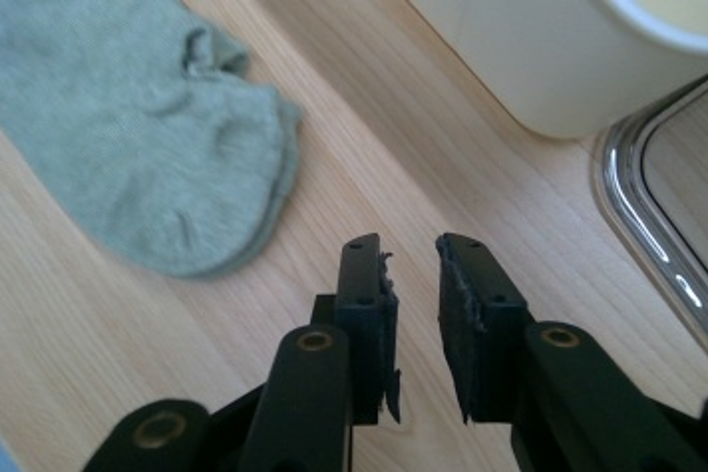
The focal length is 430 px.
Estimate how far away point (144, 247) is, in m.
0.16
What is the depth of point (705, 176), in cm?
15.4
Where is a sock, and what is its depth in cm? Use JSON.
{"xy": [152, 138], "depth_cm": 16.2}
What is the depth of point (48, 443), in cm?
15.4
